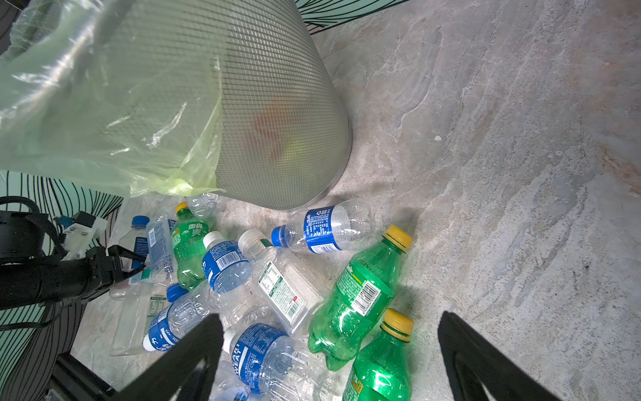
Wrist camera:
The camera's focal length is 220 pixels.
<question>Camera-wise, the spot at (467, 145) or the spot at (100, 335), which is closer?
A) the spot at (467, 145)
B) the spot at (100, 335)</question>
<answer>A</answer>
<question>Camera-wise, the spot at (120, 37) or the spot at (401, 164), which is closer?
A) the spot at (120, 37)
B) the spot at (401, 164)</question>
<answer>A</answer>
<question>Camera-wise, the spot at (390, 86) or the spot at (428, 388), which is closer?
A) the spot at (390, 86)
B) the spot at (428, 388)</question>
<answer>B</answer>
<question>distance from the spot at (100, 335) to the spot at (467, 145)?
A) 32.0 in
B) 51.7 in</question>
<answer>A</answer>
<question>What depth would a depth sensor at the camera report for the spot at (131, 346)?
A) 9.1 in
B) 15.0 in</question>
<answer>B</answer>
